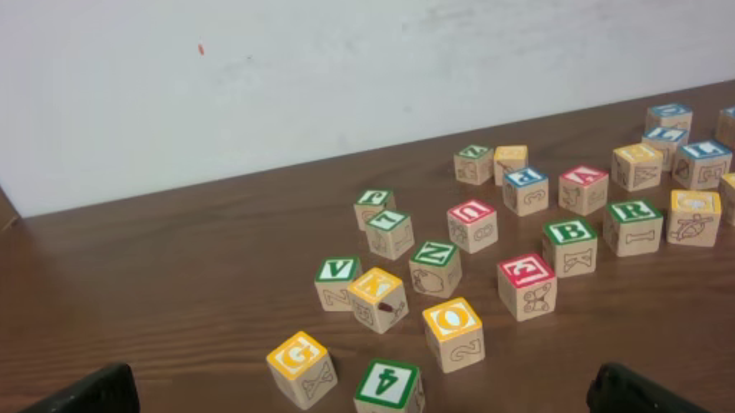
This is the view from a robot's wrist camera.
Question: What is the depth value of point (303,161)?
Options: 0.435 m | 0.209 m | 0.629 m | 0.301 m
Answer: 0.629 m

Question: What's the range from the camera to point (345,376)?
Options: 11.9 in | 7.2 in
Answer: 11.9 in

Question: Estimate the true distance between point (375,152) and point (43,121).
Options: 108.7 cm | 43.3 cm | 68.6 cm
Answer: 43.3 cm

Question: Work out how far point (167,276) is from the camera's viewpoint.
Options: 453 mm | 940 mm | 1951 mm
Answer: 453 mm

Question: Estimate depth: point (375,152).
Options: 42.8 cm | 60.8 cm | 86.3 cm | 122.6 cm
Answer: 60.8 cm

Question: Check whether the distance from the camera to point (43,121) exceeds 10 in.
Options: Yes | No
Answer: Yes

